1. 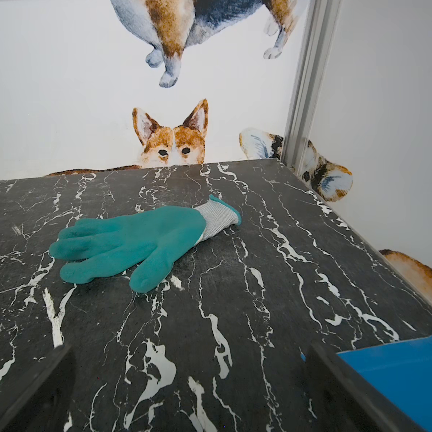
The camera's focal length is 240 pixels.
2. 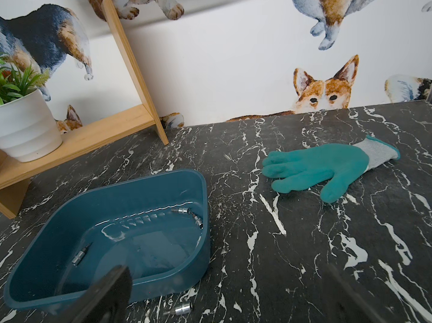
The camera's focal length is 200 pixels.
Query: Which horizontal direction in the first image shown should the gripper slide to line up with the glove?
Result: left
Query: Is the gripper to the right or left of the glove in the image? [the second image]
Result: left
